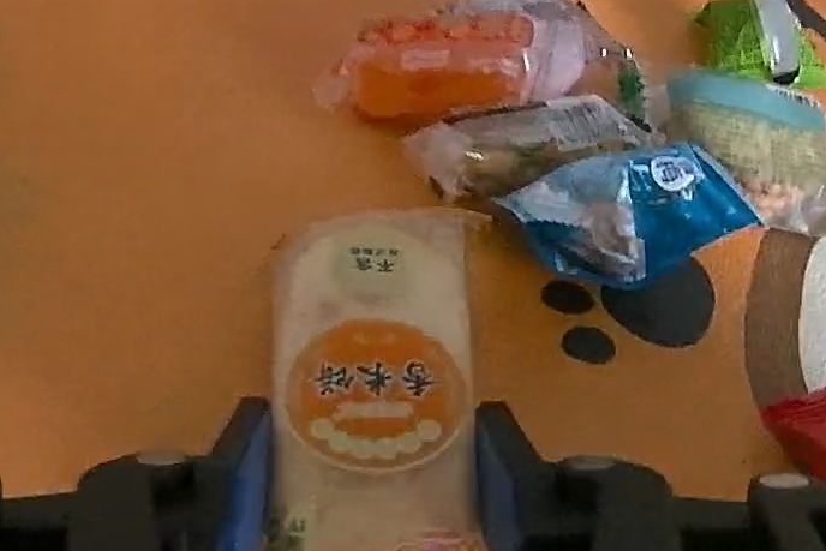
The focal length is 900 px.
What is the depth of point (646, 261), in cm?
20.1
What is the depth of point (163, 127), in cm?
24.1
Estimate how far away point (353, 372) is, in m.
0.150
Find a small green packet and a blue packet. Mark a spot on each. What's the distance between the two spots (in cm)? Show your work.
Small green packet: at (729, 33), depth ≈ 29.4 cm
Blue packet: at (622, 222), depth ≈ 20.0 cm
Offset across the image ≈ 9.4 cm
Depth offset = 29.4 - 20.0 = 9.4 cm
Distance = √(offset across the image² + depth offset²) = √(9.4² + 9.4²) = 13.3 cm
